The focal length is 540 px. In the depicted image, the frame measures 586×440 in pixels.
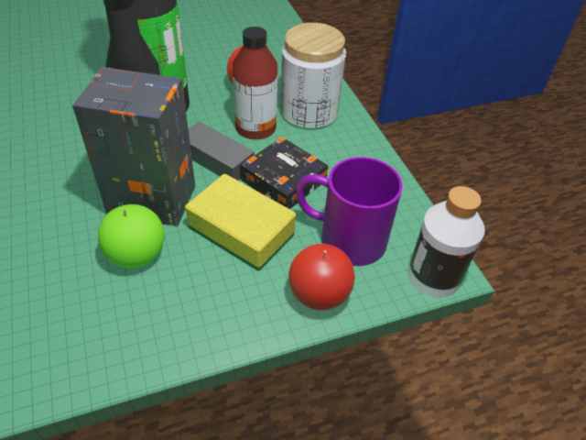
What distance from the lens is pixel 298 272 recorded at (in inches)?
21.05

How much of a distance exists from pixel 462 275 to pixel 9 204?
0.530m

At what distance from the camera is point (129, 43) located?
0.573m

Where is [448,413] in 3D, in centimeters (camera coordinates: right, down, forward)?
(34.9, 43.5, 121.5)

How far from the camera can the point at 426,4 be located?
160.7 centimetres

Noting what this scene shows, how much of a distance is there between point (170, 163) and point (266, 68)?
0.629ft

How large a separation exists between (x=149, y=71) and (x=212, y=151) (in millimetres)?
131

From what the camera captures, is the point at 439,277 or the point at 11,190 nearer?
the point at 439,277

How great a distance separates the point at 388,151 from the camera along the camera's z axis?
74.4 cm

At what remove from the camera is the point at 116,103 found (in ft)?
1.745

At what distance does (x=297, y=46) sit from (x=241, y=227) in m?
0.257

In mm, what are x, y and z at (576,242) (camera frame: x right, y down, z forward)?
(826, 65, 1576)

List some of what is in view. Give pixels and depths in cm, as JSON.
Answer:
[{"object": "sponge", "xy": [241, 221], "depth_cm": 59.6}, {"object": "mug", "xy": [353, 220], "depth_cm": 55.4}, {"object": "bottle", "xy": [255, 86], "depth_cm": 68.5}]

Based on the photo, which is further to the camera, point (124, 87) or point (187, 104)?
point (187, 104)

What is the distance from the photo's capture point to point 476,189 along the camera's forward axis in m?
1.709

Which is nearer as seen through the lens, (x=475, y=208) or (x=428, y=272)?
(x=475, y=208)

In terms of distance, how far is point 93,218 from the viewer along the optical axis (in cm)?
64.0

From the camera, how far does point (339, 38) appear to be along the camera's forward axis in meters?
0.705
